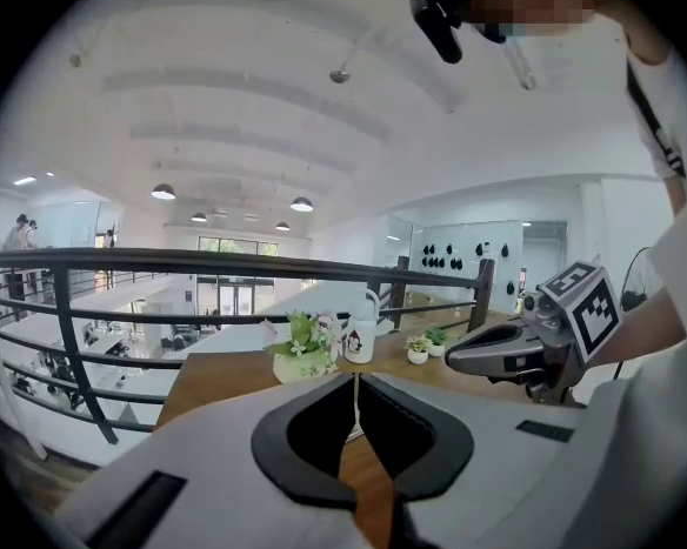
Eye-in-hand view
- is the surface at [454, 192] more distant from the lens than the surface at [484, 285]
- yep
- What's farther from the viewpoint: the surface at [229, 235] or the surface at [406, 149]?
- The surface at [229, 235] is farther.
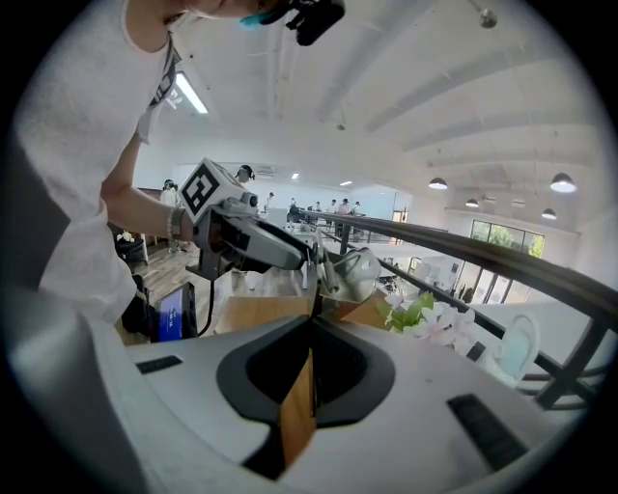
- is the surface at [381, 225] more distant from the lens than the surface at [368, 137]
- nope
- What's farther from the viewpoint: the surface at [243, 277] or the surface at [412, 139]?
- The surface at [412, 139] is farther.
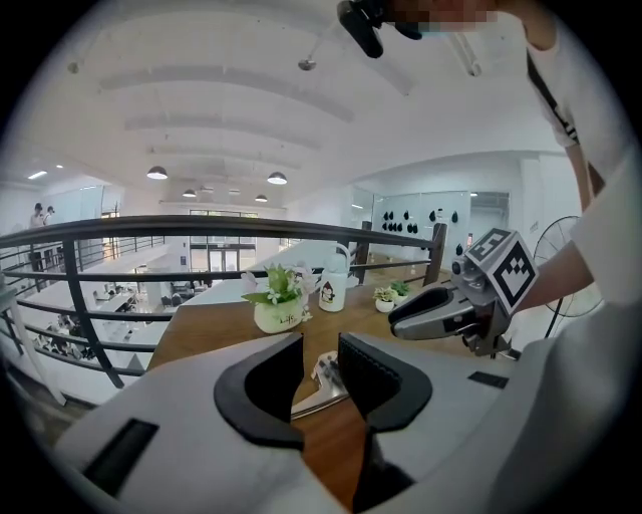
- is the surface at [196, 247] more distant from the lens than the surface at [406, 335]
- yep
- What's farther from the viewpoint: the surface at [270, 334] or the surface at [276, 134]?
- The surface at [276, 134] is farther.
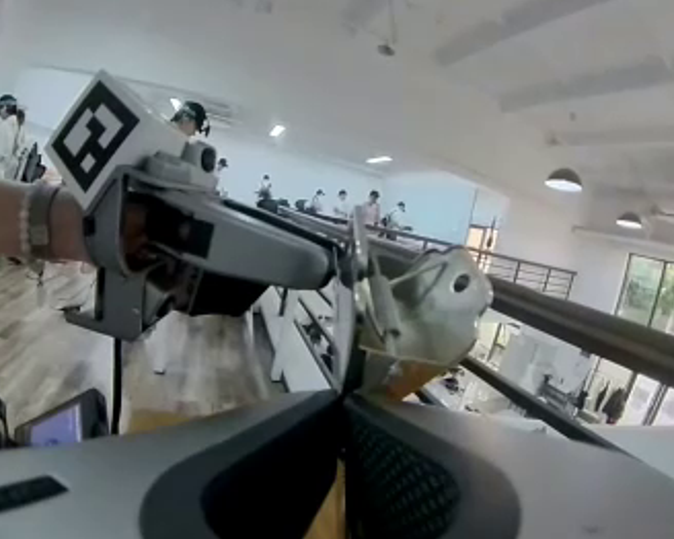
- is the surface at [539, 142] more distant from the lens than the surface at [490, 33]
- yep
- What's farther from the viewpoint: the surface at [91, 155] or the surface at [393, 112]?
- The surface at [393, 112] is farther.
